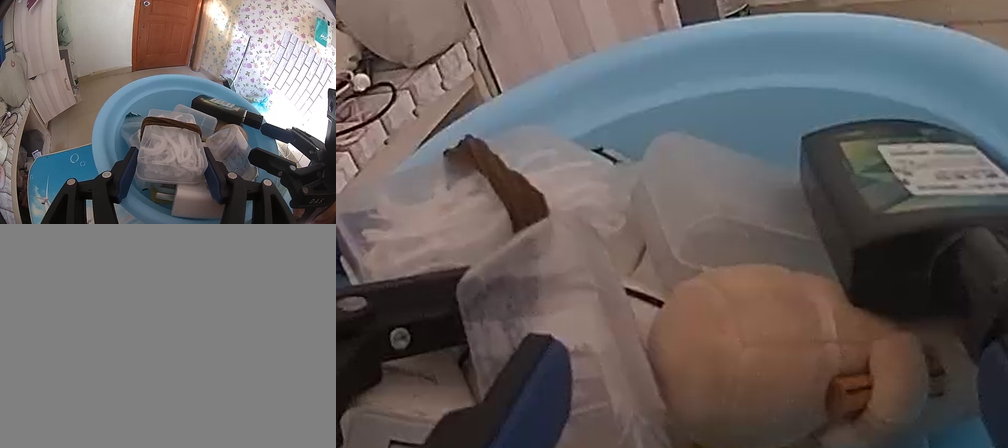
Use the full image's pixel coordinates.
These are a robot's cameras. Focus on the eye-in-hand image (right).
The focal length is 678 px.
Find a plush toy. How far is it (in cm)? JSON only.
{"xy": [771, 356], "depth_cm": 13.6}
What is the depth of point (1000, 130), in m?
0.21
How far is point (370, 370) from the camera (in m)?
0.12
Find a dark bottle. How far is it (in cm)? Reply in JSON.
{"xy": [925, 213], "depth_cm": 15.2}
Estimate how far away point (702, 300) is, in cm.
14.3
